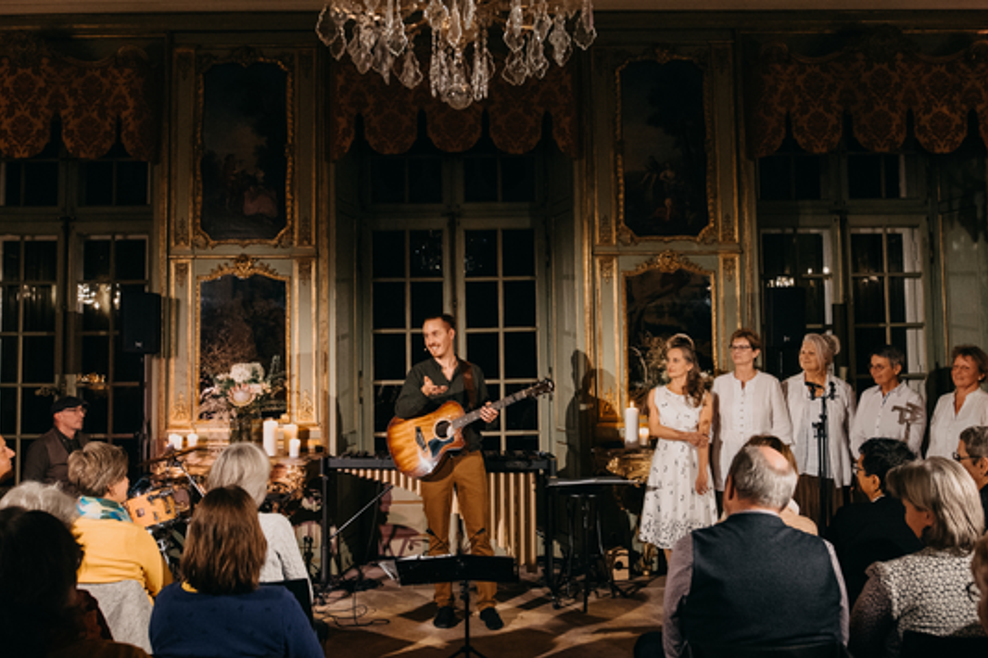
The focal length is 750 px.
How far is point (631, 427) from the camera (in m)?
5.68
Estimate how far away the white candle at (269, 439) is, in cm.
587.5
